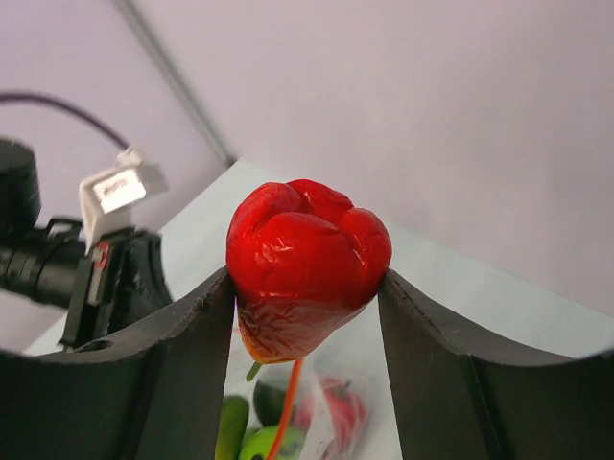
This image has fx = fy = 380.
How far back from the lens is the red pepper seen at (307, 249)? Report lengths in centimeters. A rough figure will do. 11 cm.
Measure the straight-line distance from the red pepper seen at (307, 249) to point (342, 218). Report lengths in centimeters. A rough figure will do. 3 cm.
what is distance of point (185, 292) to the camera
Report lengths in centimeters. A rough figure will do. 70 cm.
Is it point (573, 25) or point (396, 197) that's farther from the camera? Point (396, 197).
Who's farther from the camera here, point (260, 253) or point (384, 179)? Point (384, 179).
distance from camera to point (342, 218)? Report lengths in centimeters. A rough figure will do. 14 cm.
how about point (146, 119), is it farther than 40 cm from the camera Yes.
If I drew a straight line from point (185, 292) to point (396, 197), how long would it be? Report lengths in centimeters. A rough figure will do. 42 cm.
